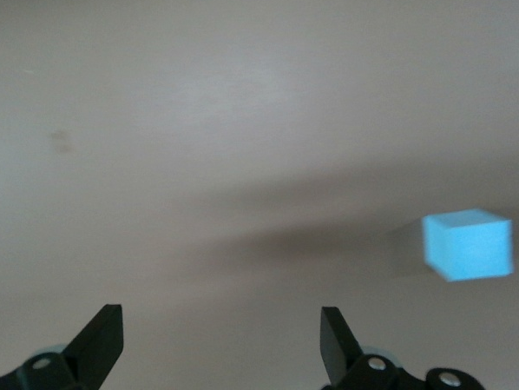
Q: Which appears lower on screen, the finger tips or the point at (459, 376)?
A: the point at (459, 376)
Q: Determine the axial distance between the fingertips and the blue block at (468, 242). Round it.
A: 0.19 m
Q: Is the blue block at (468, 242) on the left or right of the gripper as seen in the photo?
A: right
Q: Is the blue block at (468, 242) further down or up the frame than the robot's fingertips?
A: up
